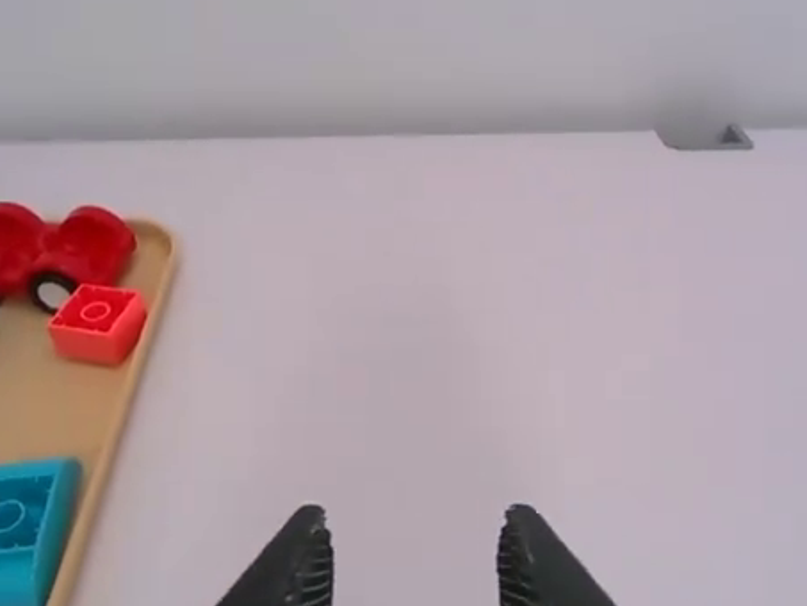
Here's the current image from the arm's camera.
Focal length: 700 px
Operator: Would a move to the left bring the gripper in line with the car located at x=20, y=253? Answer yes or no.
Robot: yes
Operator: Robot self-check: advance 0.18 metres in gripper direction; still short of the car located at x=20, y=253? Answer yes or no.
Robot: yes
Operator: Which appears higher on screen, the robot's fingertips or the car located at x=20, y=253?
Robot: the car located at x=20, y=253
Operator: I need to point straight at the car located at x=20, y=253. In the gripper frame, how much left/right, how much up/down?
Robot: 0.203 metres left, 0.068 metres down
